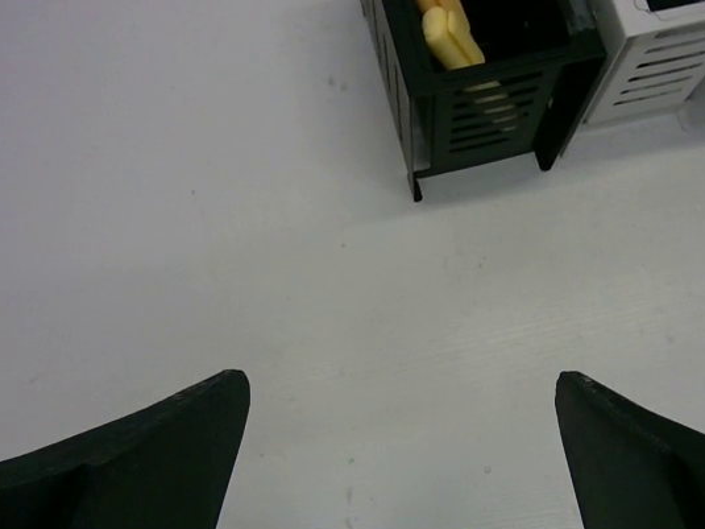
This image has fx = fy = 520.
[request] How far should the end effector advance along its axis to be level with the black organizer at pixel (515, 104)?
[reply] 8.4 inches or so.
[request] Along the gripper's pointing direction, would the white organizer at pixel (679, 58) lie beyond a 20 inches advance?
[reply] no
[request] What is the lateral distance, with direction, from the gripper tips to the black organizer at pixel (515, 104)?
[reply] Roughly 2.5 inches right.
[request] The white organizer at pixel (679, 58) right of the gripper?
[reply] yes
